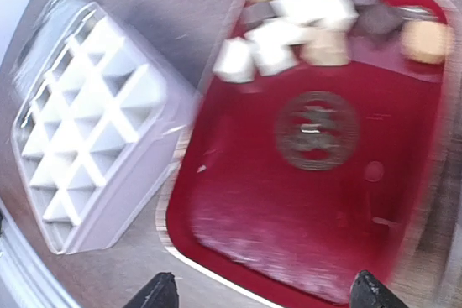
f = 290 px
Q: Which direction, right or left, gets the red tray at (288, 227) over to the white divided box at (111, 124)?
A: left
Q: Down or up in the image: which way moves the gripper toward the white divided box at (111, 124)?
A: up
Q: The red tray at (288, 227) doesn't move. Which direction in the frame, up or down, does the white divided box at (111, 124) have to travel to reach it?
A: down
